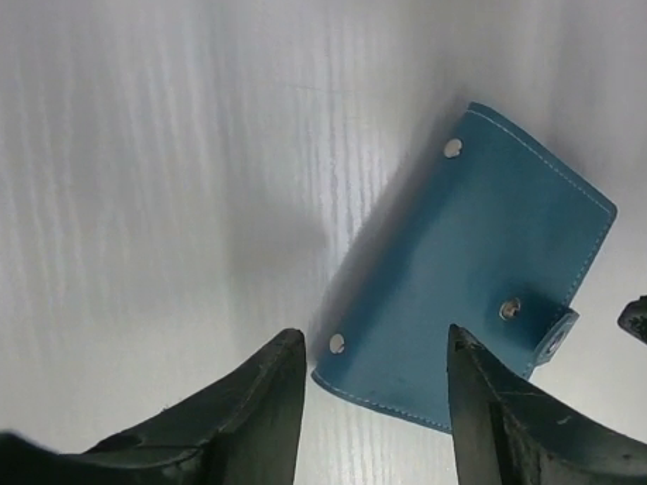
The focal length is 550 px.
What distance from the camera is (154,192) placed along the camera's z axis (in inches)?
6.09

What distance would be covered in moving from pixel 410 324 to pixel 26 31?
13.0 cm

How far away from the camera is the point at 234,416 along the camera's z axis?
0.285 ft

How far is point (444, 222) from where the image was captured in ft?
0.560

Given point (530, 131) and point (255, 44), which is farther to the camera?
point (530, 131)

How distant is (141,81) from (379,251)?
8.7cm

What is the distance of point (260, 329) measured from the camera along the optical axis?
0.178 m

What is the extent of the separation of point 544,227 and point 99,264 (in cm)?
14.1

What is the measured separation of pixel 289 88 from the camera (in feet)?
0.518

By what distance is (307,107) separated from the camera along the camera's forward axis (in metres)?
0.161

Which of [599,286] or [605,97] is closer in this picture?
[605,97]

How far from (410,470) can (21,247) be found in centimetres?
16.5

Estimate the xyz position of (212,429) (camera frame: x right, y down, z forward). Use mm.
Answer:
(-16, 27, 81)

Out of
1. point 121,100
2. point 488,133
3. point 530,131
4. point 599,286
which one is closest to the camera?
point 121,100

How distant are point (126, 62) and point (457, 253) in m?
0.109

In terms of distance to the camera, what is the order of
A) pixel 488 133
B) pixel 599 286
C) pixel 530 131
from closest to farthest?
pixel 488 133 → pixel 530 131 → pixel 599 286

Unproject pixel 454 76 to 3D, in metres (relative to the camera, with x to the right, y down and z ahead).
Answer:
(0.041, -0.052, 0.173)

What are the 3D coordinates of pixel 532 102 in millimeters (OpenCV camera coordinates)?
(72, -48, 185)

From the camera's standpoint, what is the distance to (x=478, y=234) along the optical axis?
17.6 cm

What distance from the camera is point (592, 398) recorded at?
0.810 feet

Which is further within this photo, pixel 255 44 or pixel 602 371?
pixel 602 371

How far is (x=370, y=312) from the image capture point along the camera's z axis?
0.175 meters
